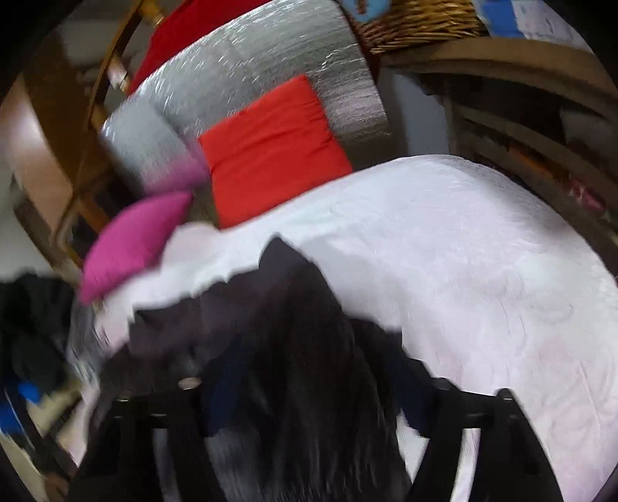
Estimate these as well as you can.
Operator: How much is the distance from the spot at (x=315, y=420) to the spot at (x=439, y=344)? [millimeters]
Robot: 135 mm.
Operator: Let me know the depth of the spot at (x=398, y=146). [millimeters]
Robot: 739 mm.
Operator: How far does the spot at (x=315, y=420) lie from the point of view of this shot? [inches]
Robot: 5.5 in.
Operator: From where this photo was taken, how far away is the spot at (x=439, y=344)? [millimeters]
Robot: 195 mm.
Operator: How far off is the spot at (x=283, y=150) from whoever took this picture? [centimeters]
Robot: 56.5 cm.
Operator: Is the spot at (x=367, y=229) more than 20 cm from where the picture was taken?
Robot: Yes.
